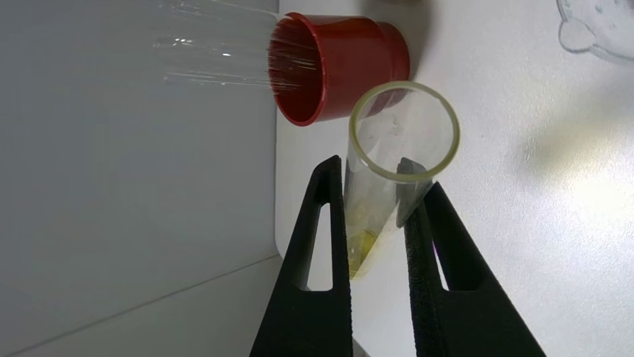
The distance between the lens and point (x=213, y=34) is 43.6 centimetres.
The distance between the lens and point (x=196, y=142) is 48.3 centimetres.
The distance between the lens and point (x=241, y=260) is 61.2 centimetres.
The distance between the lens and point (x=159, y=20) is 40.2 centimetres.
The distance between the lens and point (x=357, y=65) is 28.0 centimetres.
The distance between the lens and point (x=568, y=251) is 23.9 centimetres.
